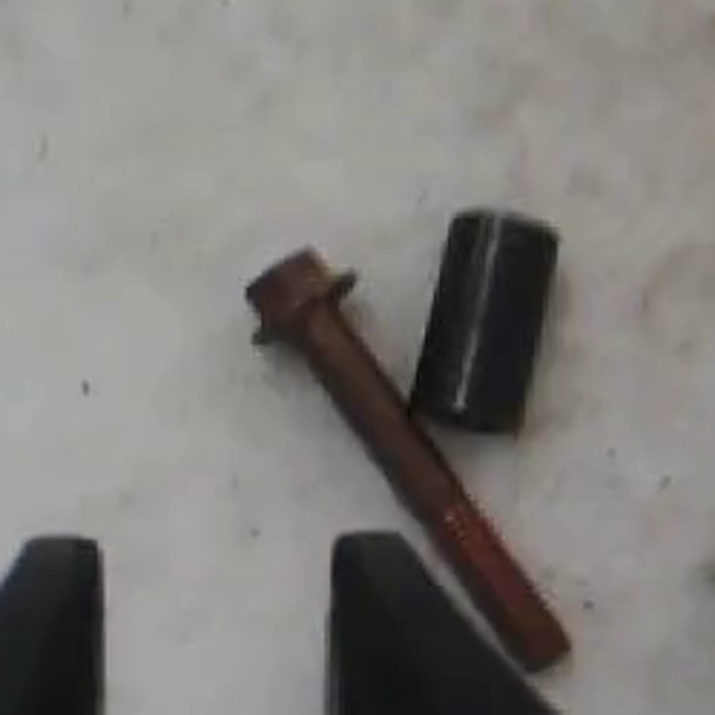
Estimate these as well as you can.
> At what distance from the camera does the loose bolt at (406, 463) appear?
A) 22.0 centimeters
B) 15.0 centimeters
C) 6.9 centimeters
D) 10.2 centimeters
A
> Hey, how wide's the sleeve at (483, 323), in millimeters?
17 millimeters
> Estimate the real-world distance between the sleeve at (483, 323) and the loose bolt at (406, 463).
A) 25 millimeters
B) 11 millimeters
A
